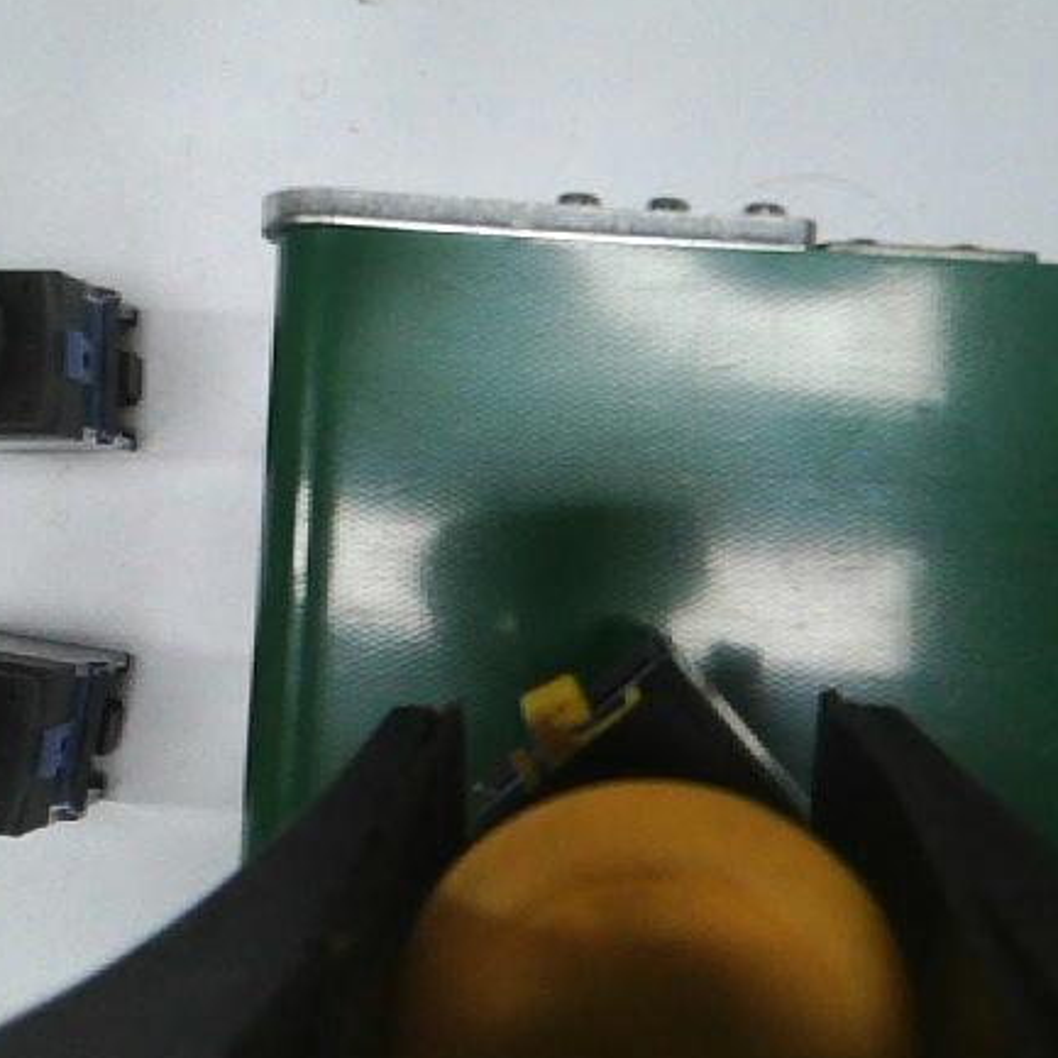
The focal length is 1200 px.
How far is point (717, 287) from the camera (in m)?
0.173
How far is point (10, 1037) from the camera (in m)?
0.068
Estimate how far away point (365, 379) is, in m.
0.171
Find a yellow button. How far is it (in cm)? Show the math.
Location: (658, 956)
Endpoints: (404, 966), (900, 966)
Apparent span = 900 - 404 = 496 px
Actual span ≈ 4.0 cm
Distance = focal length × actual span / apparent span = 1200 × 4.0 / 496 = 9.7 cm
